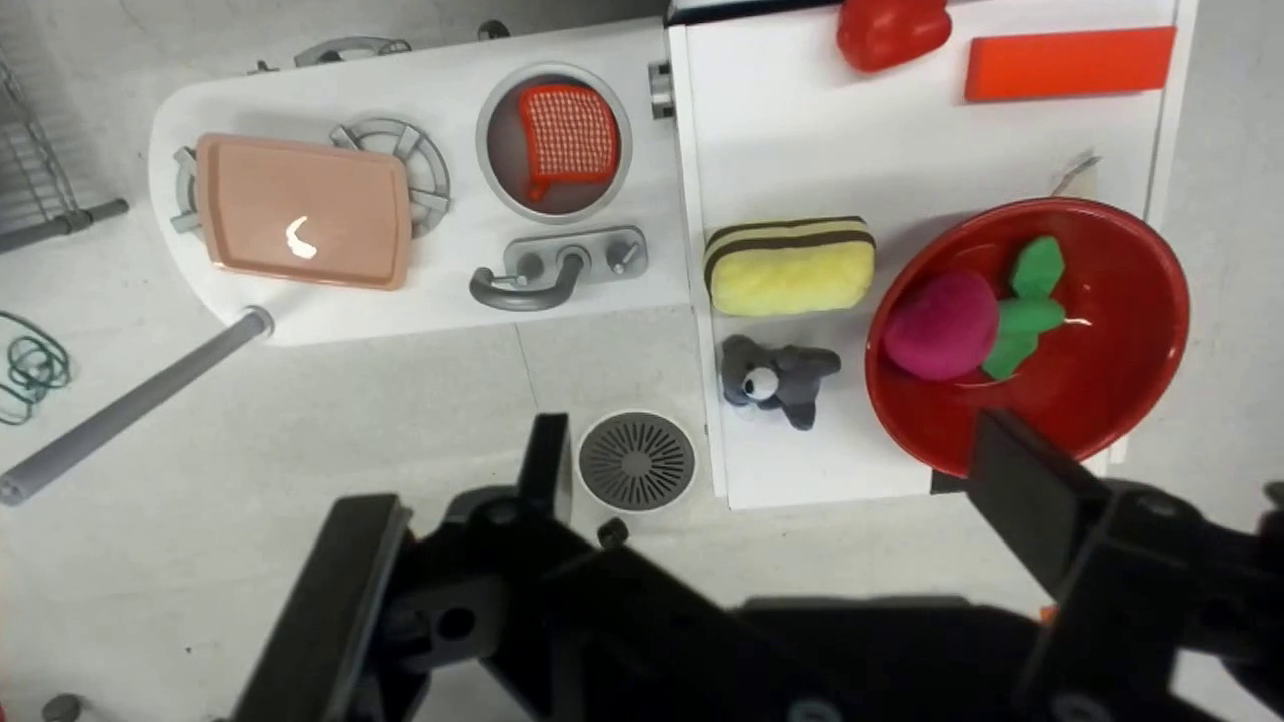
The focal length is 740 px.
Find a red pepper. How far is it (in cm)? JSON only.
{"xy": [894, 31], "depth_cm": 34.2}
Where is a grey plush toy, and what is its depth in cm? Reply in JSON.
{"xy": [768, 377], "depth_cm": 40.7}
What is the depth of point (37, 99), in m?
1.174
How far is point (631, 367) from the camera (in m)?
1.344
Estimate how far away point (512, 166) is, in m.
0.795
